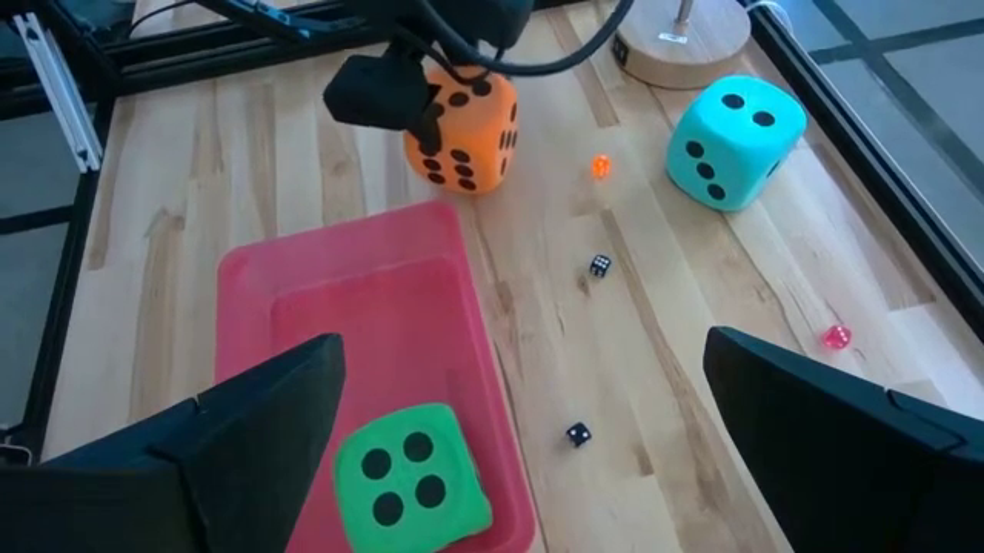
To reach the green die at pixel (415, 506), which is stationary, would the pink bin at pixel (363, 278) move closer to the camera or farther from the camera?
Closer.
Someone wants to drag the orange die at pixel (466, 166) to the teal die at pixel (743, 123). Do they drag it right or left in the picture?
Right.
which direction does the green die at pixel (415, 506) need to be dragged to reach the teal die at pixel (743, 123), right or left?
Right.
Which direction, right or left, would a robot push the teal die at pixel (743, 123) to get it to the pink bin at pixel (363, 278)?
Left.
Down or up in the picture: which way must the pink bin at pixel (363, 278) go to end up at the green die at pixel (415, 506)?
Down.
